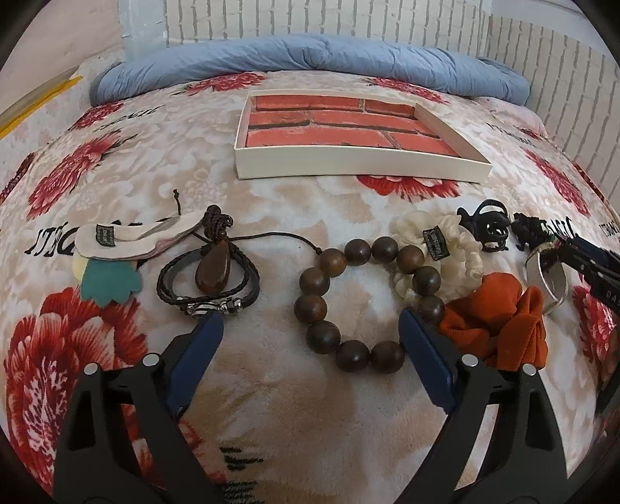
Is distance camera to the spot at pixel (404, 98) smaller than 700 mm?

yes

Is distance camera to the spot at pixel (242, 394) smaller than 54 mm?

no

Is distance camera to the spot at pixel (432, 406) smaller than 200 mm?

yes

